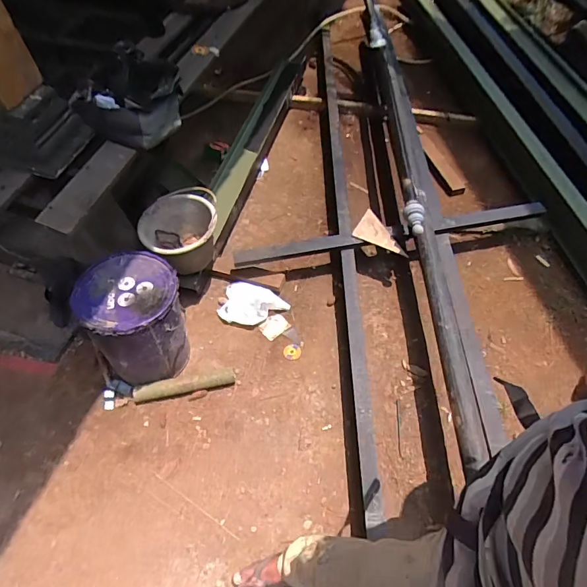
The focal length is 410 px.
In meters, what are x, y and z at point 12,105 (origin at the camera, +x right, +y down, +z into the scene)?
(-0.689, -0.460, 1.002)

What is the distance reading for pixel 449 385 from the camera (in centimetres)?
119.8

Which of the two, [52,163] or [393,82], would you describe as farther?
[393,82]

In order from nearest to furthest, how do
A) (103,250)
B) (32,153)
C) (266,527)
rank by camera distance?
(32,153)
(266,527)
(103,250)

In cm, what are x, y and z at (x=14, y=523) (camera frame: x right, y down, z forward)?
(-82.3, 67.8, 120.5)

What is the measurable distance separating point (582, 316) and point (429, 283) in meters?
0.653

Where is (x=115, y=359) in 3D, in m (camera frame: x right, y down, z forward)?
(-0.574, 0.213, 1.316)

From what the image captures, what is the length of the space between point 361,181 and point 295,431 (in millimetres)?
1306

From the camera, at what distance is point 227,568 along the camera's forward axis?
1.122 metres

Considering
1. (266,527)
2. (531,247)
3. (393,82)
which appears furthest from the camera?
(393,82)

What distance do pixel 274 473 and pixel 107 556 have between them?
1.681 feet

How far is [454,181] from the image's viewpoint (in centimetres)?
207.5

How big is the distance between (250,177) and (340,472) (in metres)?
1.528

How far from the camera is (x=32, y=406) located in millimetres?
1401

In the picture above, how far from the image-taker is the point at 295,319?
1.574m

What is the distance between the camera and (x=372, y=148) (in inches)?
89.81

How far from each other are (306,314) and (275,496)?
644mm

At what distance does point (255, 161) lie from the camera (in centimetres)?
214.4

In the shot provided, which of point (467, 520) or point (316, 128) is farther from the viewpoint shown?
point (316, 128)

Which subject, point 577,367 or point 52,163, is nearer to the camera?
point 52,163

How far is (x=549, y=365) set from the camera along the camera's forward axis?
4.765 ft

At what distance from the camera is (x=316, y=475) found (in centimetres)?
125.8

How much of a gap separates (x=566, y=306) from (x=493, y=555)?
1.524 m
